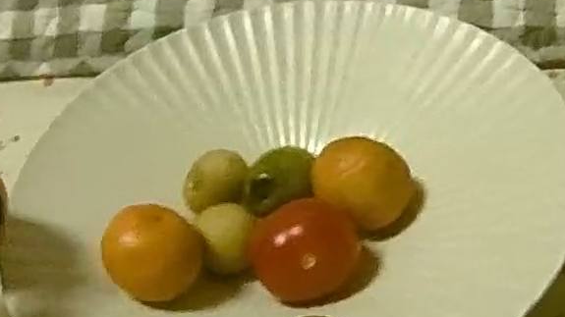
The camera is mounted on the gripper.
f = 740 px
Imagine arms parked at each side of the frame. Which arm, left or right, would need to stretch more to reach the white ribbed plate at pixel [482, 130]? left
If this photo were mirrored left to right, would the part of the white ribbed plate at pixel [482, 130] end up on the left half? yes
